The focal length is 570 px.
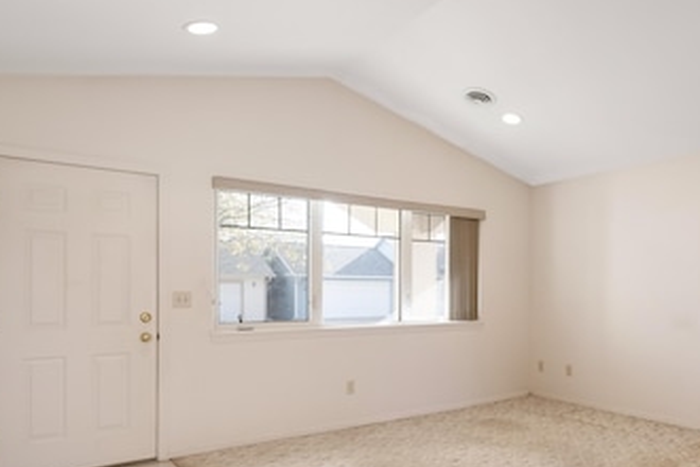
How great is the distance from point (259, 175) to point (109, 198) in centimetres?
102

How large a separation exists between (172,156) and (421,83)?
1896 mm

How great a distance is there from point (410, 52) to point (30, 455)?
3.56 metres

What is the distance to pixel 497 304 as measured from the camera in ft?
18.9

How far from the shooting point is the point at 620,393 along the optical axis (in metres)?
4.88

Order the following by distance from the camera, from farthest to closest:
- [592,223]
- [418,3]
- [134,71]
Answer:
[592,223] > [134,71] > [418,3]

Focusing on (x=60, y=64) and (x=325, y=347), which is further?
(x=325, y=347)

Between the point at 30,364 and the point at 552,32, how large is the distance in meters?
3.78

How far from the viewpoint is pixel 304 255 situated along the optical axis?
16.1ft

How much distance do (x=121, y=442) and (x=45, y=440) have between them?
42cm

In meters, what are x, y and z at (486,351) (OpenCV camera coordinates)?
(1.42, 1.21, 5.63)

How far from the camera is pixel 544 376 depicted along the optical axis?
18.9ft

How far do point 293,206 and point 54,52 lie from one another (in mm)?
1857

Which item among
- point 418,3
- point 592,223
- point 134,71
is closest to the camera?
point 418,3

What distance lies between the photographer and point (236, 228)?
466 cm

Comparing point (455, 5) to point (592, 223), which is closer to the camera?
point (455, 5)

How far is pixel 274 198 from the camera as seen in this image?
15.7 feet

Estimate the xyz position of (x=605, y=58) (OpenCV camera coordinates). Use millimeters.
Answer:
(1686, -1140, 3660)

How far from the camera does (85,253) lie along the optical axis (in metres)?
4.06

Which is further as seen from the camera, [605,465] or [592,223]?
[592,223]

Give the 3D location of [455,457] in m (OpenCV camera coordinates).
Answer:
(0.74, 1.58, 3.82)

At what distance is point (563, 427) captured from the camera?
4.46 m

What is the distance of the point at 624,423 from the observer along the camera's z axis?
4475 millimetres
